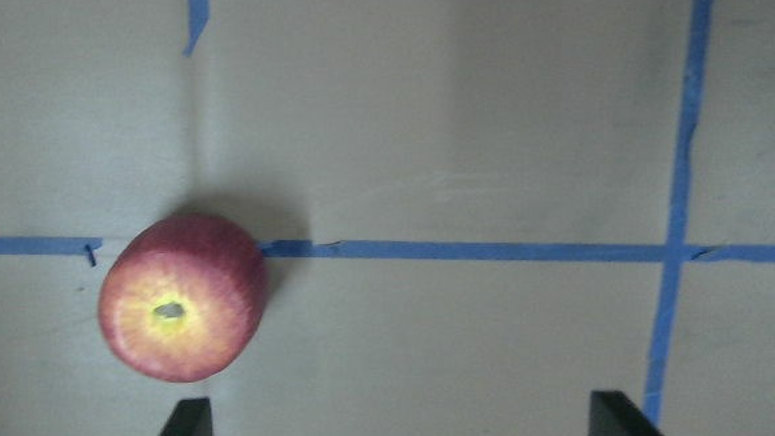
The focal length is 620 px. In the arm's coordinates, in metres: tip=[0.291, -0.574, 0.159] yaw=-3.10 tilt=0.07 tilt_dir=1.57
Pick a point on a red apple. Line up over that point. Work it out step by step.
Red apple: pixel (183, 291)
Spot straight below the gripper: (375, 239)
Offset right in the image ~ -0.085 m
Offset up in the image ~ -0.004 m
Image right, in the arm's axes = (cos(yaw), sin(yaw)) = (cos(-3.10), sin(-3.10)) = (-0.999, -0.042)
Image up, in the arm's axes = (-sin(yaw), cos(yaw)) = (0.042, -0.999)
Move = offset right * image right + offset up * image up = -0.085 * (-0.999, -0.042) + (-0.004) * (0.042, -0.999) = (0.085, 0.008) m
Target = tip + move = (0.291, -0.574) + (0.085, 0.008) = (0.376, -0.566) m
Distance to move = sqrt(0.085**2 + 0.008**2) = 0.085 m
Lined up before moving (within 0.02 m)? 0.085 >= 0.02, so no
